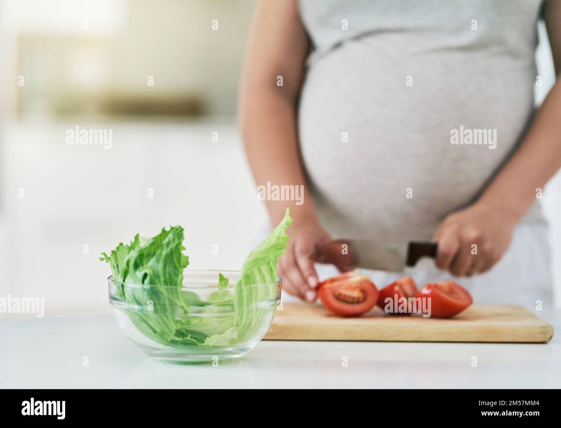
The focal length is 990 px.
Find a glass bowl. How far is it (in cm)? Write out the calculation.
Position in the image: (195, 317)
Opposite edges: (116, 317), (272, 315)
Span in pixels = sqrt((272 - 116)^2 + (317 - 315)^2) = 156 px
Physical span: about 14.7 cm
Distance = focal length * physical span / span in pixels = 990 * 14.7 / 156 = 93.3 cm
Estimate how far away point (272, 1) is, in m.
1.523
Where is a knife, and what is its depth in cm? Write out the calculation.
Position in the image: (373, 253)
Opposite edges: (310, 255), (436, 253)
Span in pixels = sqrt((436 - 310)^2 + (255 - 253)^2) = 126 px
Physical span: about 17.4 cm
Distance = focal length * physical span / span in pixels = 990 * 17.4 / 126 = 136.7 cm
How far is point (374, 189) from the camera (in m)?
1.454
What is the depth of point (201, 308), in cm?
90.9
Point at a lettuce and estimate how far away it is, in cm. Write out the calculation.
Position in the image: (187, 306)
Opposite edges: (117, 287), (276, 294)
Span in pixels = sqrt((276 - 117)^2 + (294 - 287)^2) = 159 px
Physical span: about 14.9 cm
Distance = focal length * physical span / span in pixels = 990 * 14.9 / 159 = 92.8 cm
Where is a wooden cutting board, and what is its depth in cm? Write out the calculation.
Position in the image: (409, 325)
Opposite edges: (272, 325), (551, 327)
Span in pixels = sqrt((551 - 272)^2 + (327 - 325)^2) = 279 px
Physical span: about 31.0 cm
Distance = focal length * physical span / span in pixels = 990 * 31.0 / 279 = 110.0 cm
